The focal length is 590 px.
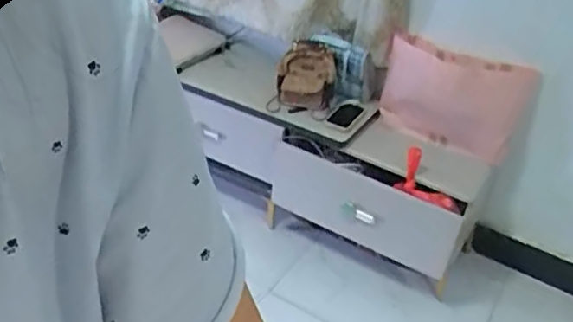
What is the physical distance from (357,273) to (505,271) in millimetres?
551

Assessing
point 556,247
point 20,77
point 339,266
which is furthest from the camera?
point 556,247

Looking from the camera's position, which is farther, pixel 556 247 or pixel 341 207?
pixel 556 247

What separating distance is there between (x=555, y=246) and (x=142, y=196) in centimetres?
230.9

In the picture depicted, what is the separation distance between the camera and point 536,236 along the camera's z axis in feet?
7.562

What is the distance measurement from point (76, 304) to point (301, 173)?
1.632 metres

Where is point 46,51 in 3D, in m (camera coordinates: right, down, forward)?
(-0.085, -0.039, 0.209)

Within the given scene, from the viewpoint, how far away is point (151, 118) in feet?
0.773

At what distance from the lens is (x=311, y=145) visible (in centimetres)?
186.1

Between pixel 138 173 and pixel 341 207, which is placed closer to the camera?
pixel 138 173

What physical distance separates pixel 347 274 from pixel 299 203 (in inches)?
11.38

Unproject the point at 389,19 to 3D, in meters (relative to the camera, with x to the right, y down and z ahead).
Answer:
(0.305, -0.418, 1.752)

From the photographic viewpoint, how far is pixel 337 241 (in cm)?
206.4

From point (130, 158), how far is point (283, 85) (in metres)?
1.659

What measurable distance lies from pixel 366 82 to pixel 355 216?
1.430 feet

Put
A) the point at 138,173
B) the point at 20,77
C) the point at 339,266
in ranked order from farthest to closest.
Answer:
the point at 339,266 → the point at 138,173 → the point at 20,77

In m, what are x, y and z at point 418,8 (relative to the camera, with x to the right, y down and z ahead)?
(0.396, -0.459, 1.781)

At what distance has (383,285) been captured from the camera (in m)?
1.937

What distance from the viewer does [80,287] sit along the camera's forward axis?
25.0cm

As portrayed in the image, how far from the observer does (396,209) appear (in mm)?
1740

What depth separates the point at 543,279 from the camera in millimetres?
2085

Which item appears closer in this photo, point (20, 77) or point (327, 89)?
point (20, 77)

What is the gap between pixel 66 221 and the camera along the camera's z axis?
0.775ft
